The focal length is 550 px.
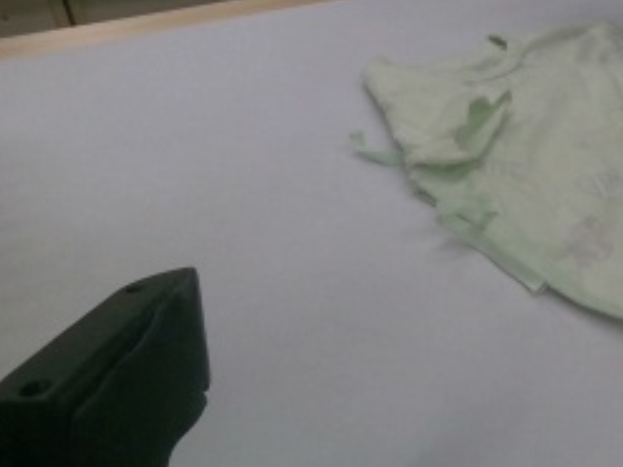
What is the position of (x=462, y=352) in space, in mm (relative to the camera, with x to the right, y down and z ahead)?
(52, 41, 182)

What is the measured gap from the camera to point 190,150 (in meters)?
0.289

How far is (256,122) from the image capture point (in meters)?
0.310

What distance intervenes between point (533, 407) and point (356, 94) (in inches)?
8.77

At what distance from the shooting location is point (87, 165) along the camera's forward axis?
0.283 m

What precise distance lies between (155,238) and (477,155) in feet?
0.492

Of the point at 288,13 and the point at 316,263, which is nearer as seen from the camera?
the point at 316,263

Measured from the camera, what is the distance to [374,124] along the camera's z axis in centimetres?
30.3

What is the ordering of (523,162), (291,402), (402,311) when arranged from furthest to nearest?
(523,162)
(402,311)
(291,402)

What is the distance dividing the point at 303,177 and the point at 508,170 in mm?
99

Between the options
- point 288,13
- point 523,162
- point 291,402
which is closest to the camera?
point 291,402

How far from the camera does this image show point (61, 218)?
0.251m

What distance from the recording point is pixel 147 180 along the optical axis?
0.271 meters

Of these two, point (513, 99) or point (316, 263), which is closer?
point (316, 263)

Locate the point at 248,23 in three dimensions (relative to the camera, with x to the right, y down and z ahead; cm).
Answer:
(-4.4, -15.5, 42.3)

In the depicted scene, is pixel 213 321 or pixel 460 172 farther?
pixel 460 172

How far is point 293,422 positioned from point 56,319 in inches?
3.75

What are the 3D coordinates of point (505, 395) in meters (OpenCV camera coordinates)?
(0.063, 0.052, 0.168)

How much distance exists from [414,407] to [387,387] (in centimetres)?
1.1

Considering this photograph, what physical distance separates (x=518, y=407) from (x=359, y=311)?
65 mm

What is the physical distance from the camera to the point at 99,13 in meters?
1.439

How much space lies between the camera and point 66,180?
273mm

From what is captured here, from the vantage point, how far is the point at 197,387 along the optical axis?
91 mm
